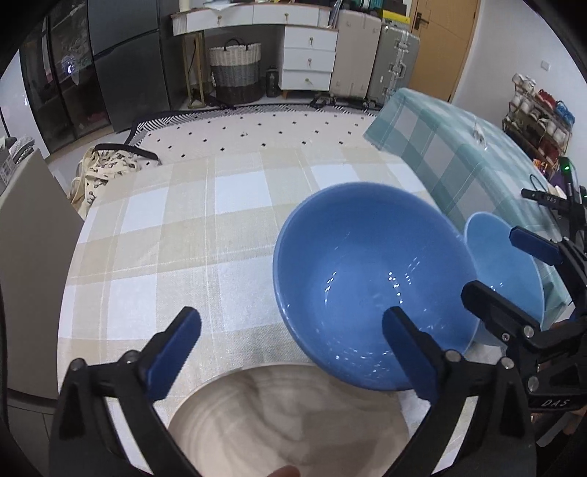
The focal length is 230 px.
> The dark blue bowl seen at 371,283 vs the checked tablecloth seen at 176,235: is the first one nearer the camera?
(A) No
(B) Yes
(B)
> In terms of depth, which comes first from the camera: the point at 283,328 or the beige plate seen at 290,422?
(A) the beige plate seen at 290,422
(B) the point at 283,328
(A)
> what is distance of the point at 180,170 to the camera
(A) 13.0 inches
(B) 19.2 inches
(A)
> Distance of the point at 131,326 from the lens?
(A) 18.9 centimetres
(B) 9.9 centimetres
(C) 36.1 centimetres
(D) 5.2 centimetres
(A)
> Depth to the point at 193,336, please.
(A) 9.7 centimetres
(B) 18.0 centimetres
(A)
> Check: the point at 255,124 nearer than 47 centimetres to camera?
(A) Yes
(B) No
(B)
